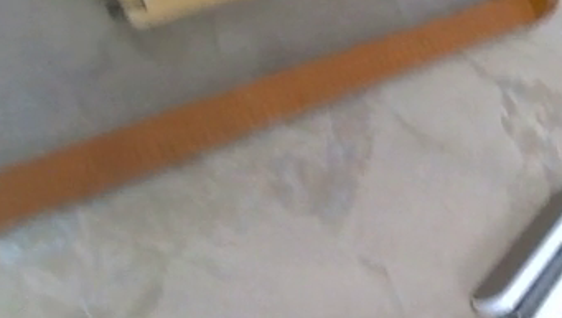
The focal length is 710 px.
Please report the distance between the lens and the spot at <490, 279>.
37.4 cm.
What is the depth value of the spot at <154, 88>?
About 32.9 cm.
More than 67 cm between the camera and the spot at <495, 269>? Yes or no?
No.
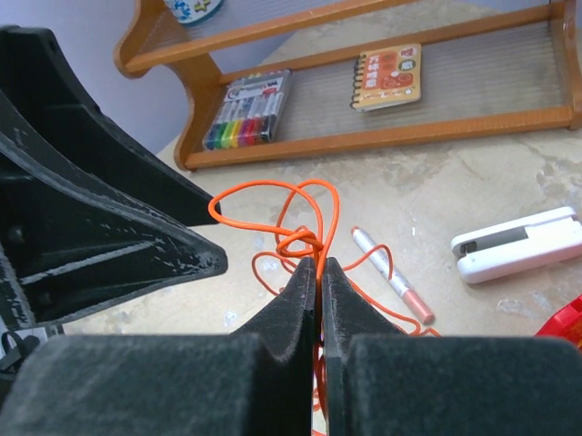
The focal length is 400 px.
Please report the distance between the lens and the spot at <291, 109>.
55.2 cm.
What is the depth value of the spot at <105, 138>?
About 19.8 cm.
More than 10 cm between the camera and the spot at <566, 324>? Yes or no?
Yes.
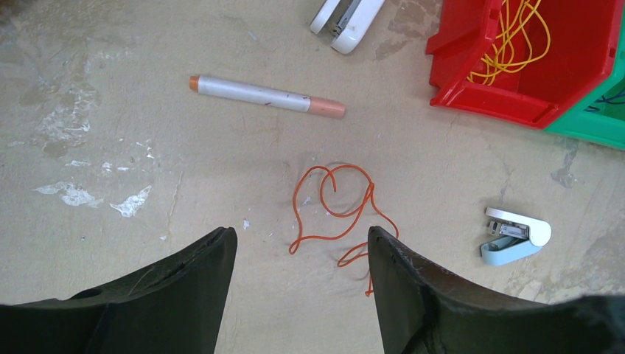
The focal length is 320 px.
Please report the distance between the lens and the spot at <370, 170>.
28.6 cm.
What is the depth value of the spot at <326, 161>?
About 27.5 cm.
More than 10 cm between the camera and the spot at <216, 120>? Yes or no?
Yes.
